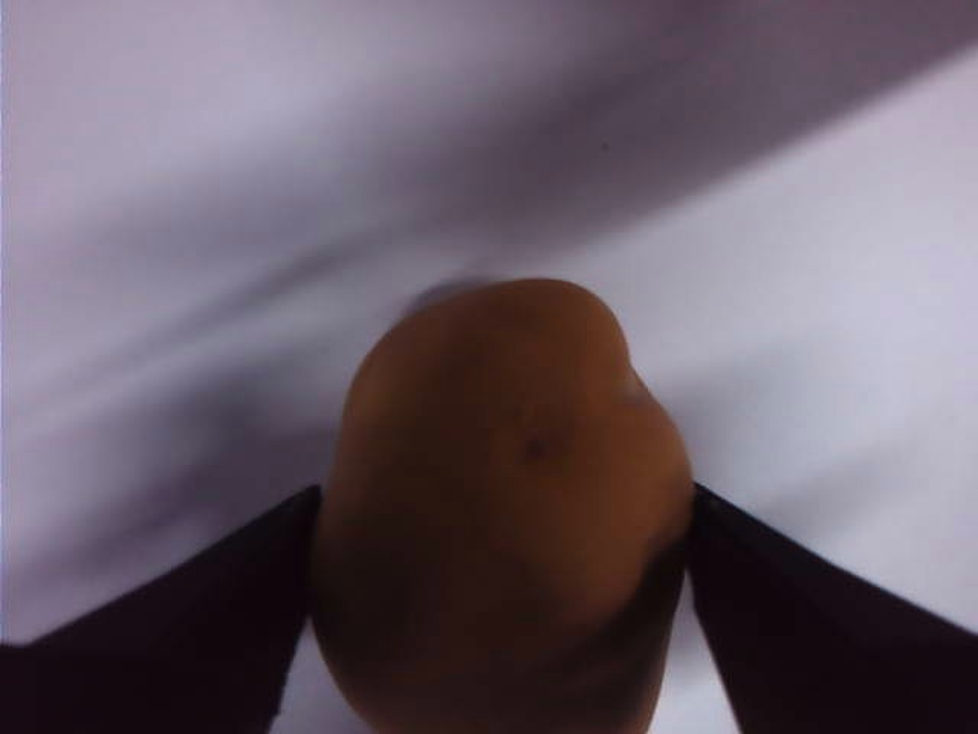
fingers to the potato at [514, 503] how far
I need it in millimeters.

41 millimeters.

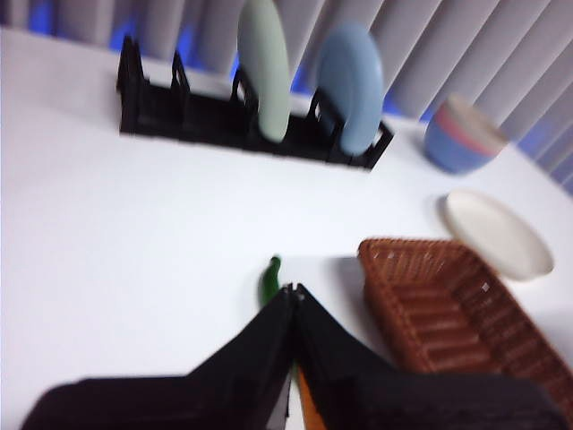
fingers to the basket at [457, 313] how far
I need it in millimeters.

420 millimeters.

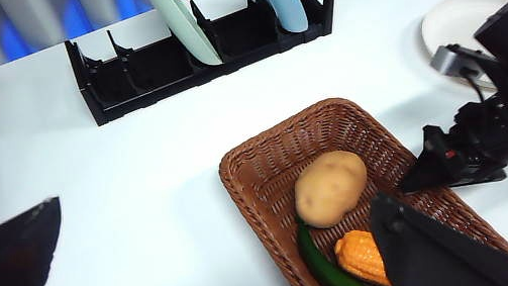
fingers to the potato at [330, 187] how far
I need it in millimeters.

405 millimeters.

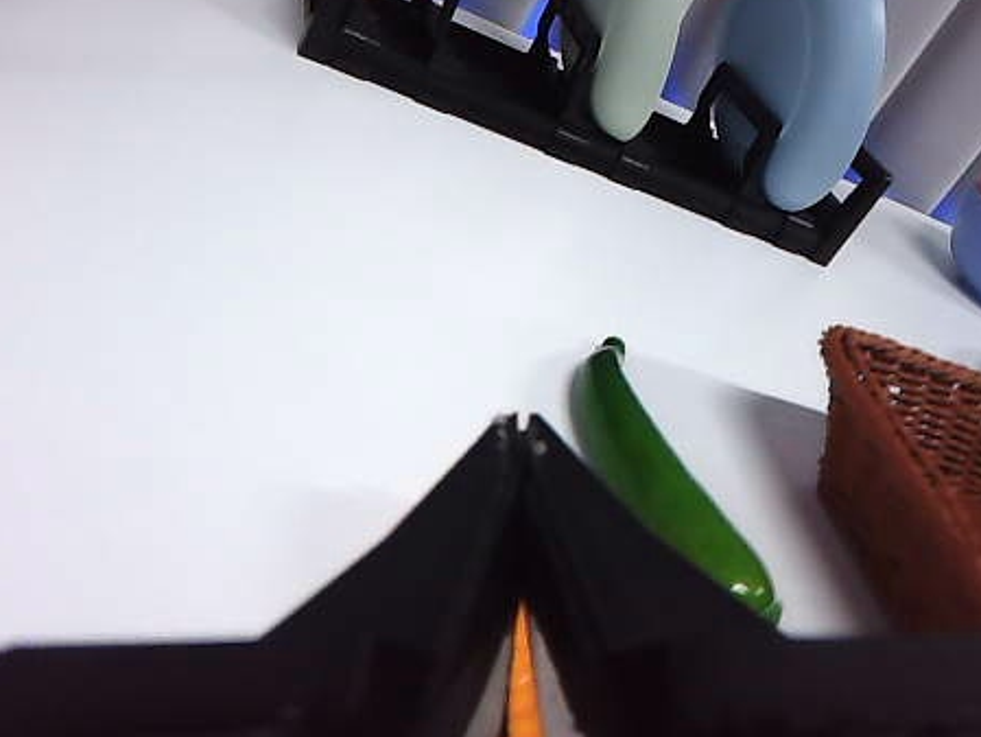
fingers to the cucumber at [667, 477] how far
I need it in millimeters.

234 millimeters.

